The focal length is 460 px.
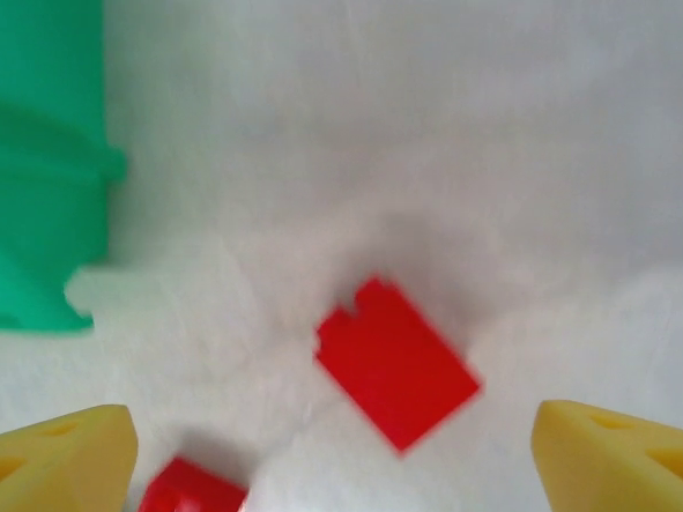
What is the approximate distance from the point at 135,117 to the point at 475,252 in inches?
5.18

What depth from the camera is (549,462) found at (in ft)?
0.291

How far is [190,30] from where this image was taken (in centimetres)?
16.1

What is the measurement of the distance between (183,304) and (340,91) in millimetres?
95

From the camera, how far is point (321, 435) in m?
0.162

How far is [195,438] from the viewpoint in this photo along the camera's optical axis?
166 millimetres

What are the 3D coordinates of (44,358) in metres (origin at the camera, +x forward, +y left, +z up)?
(0.171, 0.115, -0.040)

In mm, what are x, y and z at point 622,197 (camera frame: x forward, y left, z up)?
(150, -91, 19)

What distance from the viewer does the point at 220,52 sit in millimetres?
161

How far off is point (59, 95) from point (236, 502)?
144 mm

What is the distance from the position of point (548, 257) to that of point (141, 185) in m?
0.146

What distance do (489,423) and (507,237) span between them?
0.209 ft

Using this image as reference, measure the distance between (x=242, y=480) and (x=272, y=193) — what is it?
105mm

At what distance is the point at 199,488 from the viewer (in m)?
0.155

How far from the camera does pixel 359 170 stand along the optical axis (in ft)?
0.516

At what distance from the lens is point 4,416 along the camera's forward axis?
0.173 meters

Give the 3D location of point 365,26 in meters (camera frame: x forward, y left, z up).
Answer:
(0.156, -0.008, 0.079)

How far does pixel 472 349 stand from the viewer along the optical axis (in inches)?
6.14
